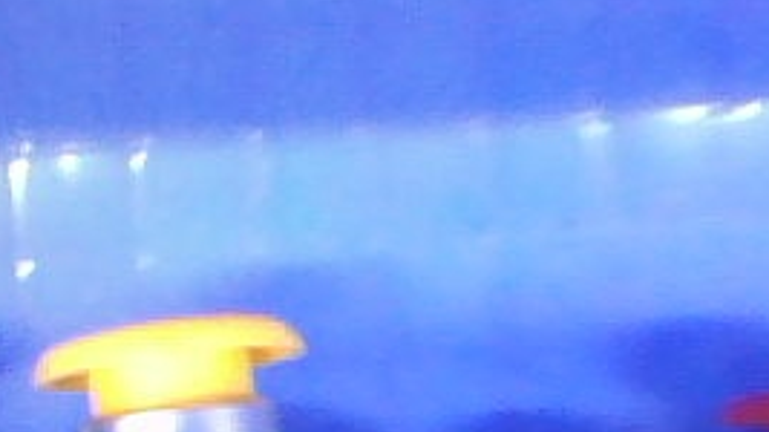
the yellow cap located at (191,361) maximum length (cm): 4
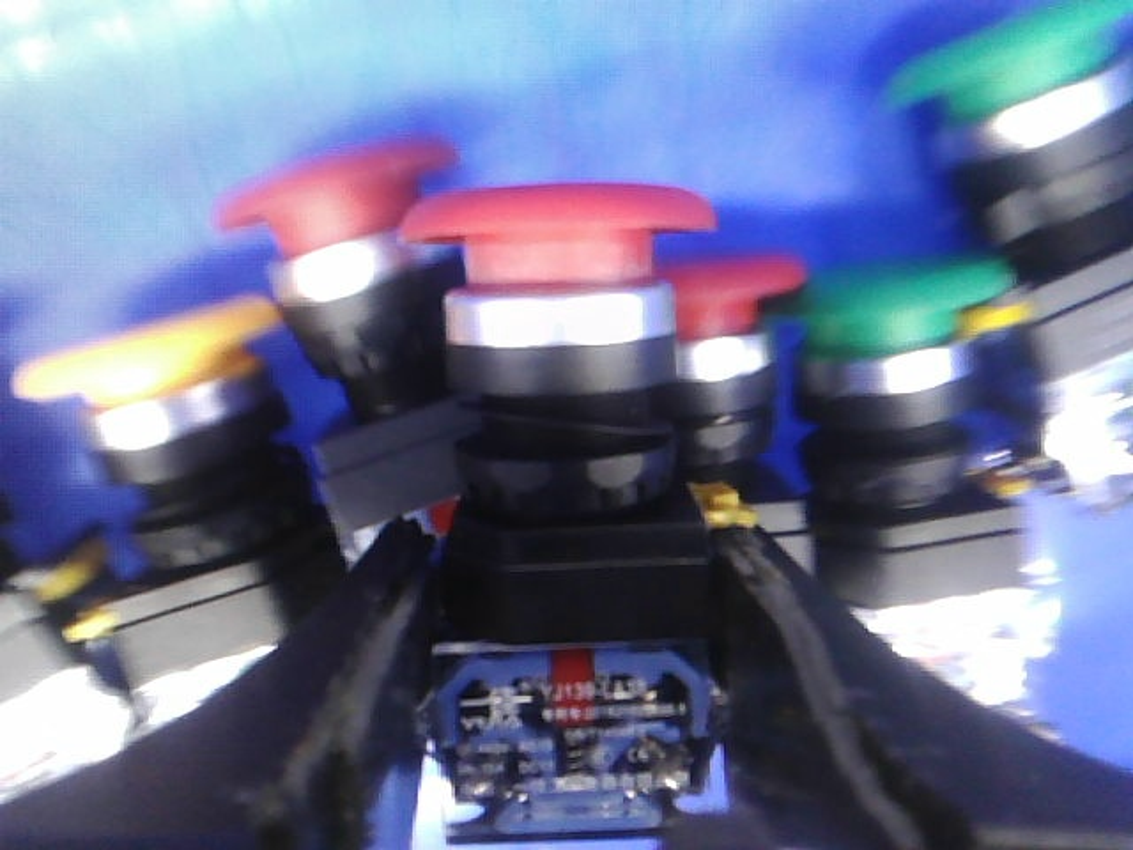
the red button located at (356,193) maximum length (cm): 3
